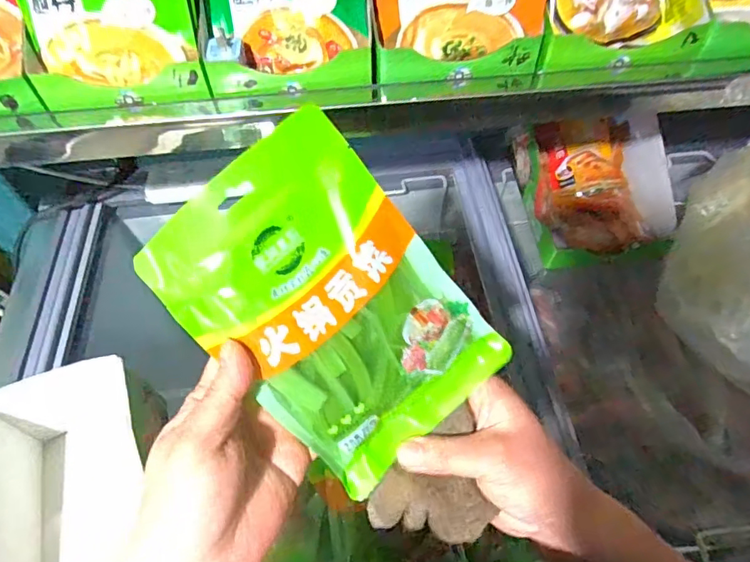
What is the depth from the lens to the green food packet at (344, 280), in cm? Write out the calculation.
Edges: (212, 178), (445, 417)
Physical size across the view ~ 19.8 cm
Size in the image = sqrt((445 - 212)**2 + (417 - 178)**2) = 334 px
Focal length ~ 500 px
Depth = focal length * physical size / size in the image = 500 * 19.8 / 334 = 29.6 cm
